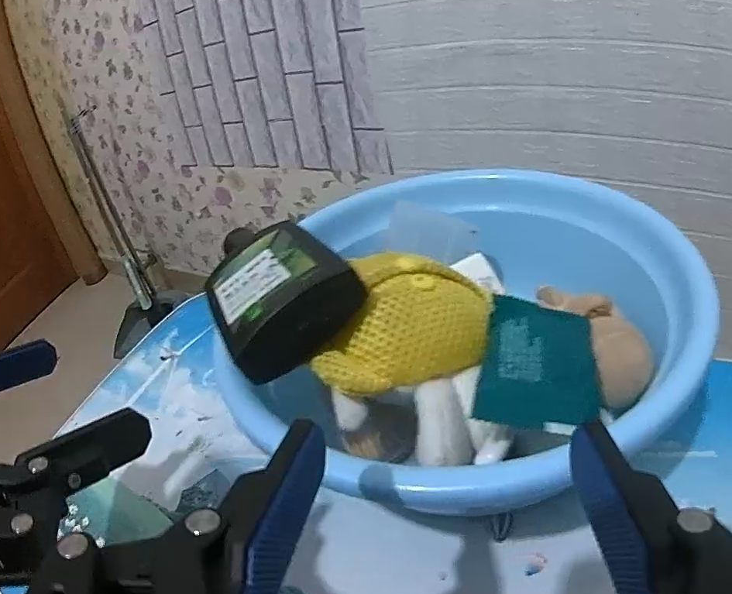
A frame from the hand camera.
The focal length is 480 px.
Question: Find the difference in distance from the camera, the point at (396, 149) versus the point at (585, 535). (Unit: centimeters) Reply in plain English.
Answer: Close to 65.2 centimetres.

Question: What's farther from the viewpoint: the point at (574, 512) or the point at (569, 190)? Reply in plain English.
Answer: Farther: the point at (569, 190)

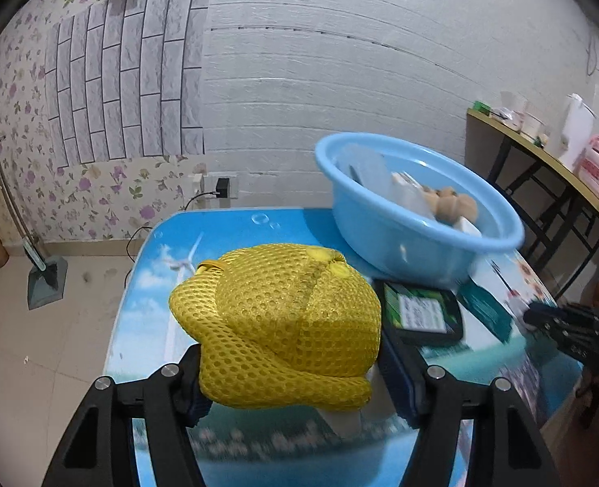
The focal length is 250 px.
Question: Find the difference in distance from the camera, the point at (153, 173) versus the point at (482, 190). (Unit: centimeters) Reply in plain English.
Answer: Close to 45.2 centimetres.

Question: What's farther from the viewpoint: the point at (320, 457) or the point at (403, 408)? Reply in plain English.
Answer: Farther: the point at (320, 457)

